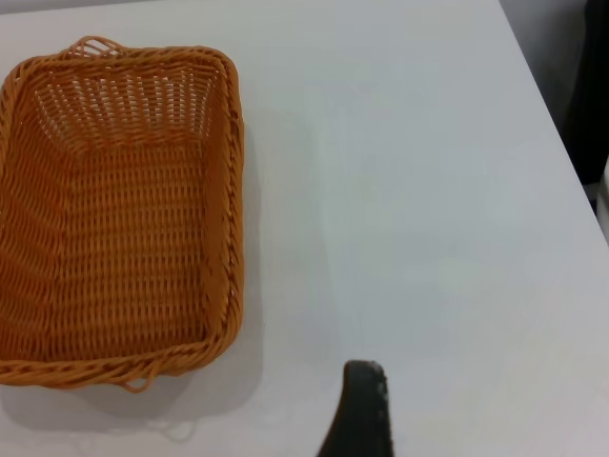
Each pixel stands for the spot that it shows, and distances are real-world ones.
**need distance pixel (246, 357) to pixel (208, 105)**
23.6 cm

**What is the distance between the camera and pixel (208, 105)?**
59.1 cm

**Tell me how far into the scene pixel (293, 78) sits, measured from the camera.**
66.6 cm

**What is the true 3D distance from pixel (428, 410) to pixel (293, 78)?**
36.2 cm

